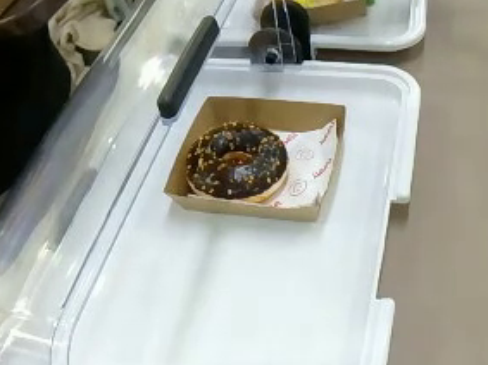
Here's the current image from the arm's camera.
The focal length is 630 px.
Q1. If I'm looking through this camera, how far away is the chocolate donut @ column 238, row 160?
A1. Roughly 560 mm.

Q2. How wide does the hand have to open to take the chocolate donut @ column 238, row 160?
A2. Roughly 91 mm.

